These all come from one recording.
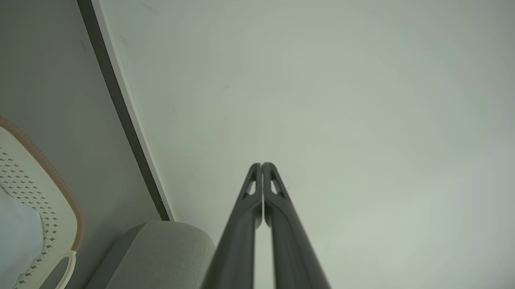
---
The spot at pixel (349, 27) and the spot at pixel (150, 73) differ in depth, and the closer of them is the spot at pixel (349, 27).
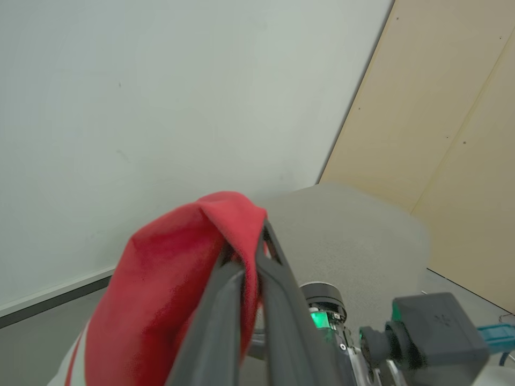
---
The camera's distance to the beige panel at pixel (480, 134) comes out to 1156 millimeters.
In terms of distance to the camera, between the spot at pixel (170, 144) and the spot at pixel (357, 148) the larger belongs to the spot at pixel (357, 148).
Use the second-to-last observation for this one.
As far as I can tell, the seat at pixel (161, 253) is 573 millimeters from the camera.
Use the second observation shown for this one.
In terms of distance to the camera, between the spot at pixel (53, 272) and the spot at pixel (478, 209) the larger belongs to the spot at pixel (478, 209).
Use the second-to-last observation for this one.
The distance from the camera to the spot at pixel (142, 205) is 816 millimeters.
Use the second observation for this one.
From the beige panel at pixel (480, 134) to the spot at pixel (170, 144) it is 1283 millimeters.
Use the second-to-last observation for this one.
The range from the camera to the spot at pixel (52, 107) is 450 millimeters.
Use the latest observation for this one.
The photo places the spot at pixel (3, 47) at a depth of 400 millimeters.
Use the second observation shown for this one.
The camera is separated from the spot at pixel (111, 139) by 607 millimeters.
